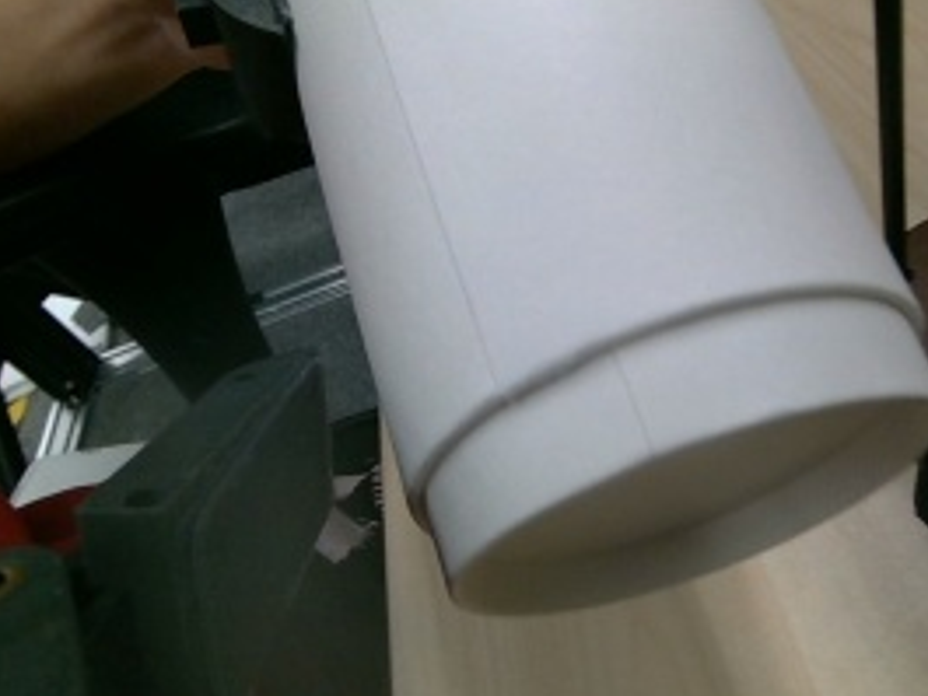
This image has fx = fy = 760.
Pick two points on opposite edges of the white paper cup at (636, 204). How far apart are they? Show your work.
True size ≈ 5.9 cm
Edges: (354, 287), (832, 148)
Size in pixels = sqrt((832 - 354)^2 + (287 - 148)^2) = 498 px
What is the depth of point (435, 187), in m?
0.083
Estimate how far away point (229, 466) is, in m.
0.070
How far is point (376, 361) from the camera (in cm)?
9.1
